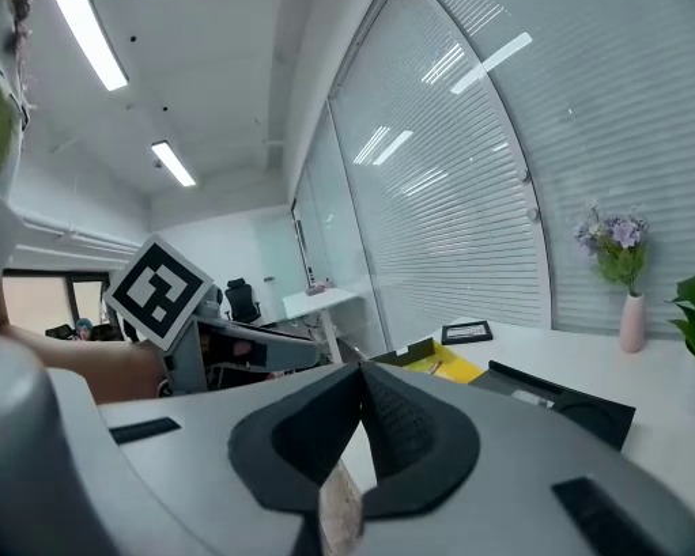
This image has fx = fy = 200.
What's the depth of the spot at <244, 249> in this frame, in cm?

420.0

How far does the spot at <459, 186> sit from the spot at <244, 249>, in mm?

4455

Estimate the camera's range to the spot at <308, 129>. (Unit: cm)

194.2

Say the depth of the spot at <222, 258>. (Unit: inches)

161.8

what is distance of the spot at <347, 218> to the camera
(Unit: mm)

1624

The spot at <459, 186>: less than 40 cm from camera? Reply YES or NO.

NO.

